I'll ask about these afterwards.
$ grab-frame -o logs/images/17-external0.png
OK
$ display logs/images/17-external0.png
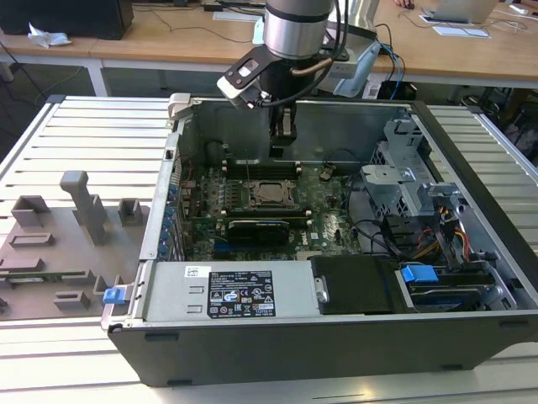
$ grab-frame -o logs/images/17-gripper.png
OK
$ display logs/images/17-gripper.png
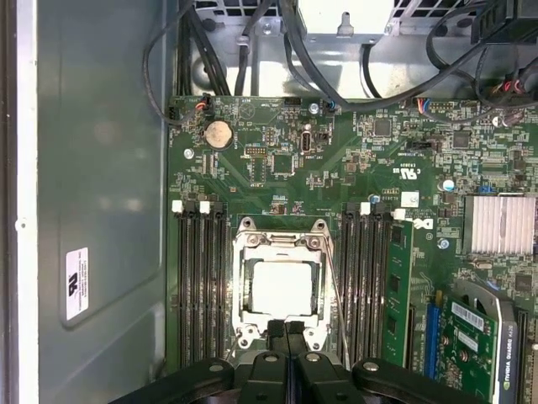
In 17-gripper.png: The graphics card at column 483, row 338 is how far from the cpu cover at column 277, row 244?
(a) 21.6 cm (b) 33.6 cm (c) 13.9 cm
c
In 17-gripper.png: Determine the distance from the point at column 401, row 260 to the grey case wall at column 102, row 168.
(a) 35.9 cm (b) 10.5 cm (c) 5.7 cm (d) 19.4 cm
d
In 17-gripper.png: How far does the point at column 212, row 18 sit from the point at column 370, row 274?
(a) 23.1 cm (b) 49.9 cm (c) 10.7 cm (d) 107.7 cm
a
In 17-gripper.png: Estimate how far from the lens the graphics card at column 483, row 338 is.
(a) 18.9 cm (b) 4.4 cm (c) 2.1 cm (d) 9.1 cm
a
